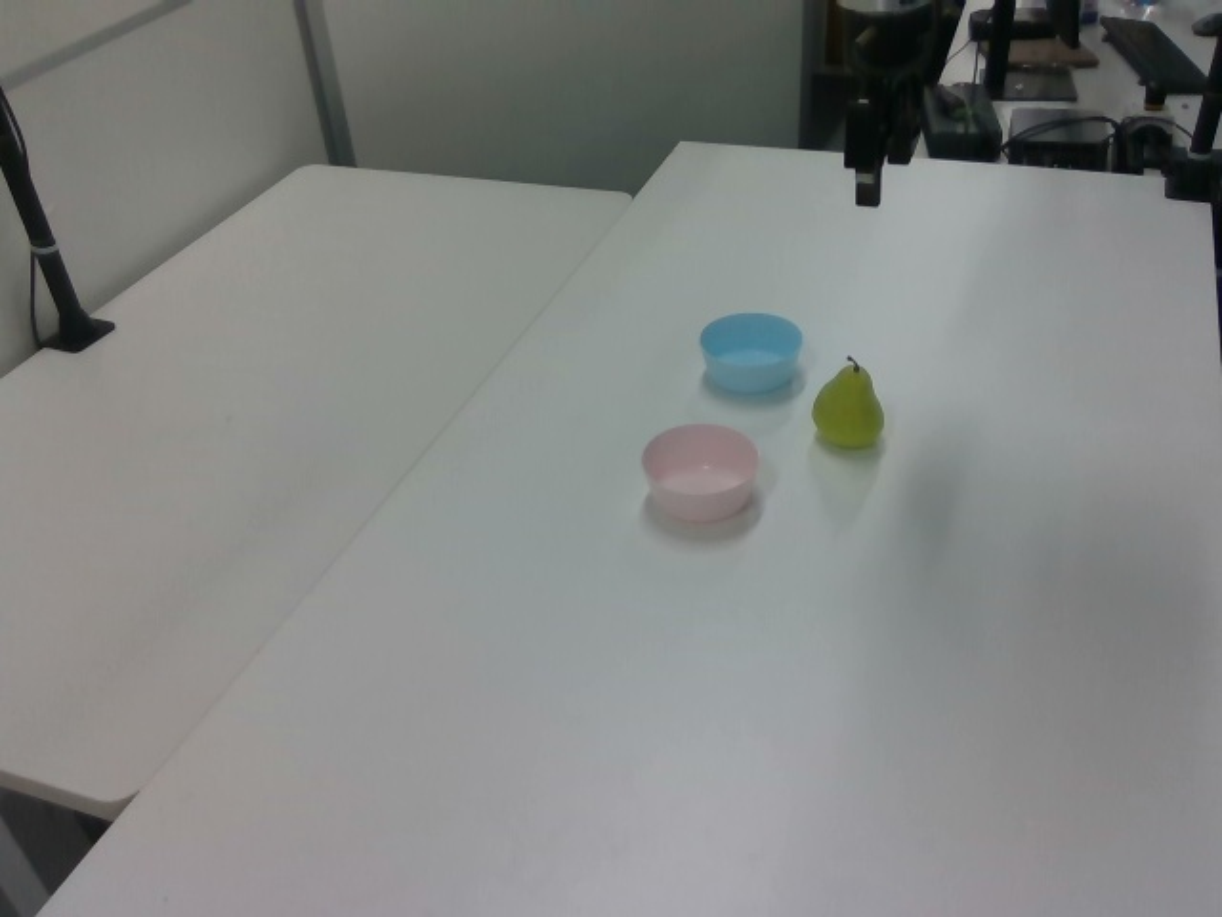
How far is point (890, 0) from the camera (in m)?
0.947
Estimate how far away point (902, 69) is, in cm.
98.8
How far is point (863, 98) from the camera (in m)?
1.007
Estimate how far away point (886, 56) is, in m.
0.981
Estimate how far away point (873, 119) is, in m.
0.984
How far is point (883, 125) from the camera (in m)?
1.026
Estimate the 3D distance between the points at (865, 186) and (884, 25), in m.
0.136
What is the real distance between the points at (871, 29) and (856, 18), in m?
0.023
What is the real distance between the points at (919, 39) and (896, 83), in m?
0.049
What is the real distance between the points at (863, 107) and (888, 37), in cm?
5.9
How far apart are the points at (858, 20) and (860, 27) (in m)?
0.013
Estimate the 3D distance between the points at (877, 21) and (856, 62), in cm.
3.6
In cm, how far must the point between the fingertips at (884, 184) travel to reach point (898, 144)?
4.8
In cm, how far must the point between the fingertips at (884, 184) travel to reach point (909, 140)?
5.1
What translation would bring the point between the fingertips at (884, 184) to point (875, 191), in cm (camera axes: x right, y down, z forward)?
-1.9, 1.8, -4.6
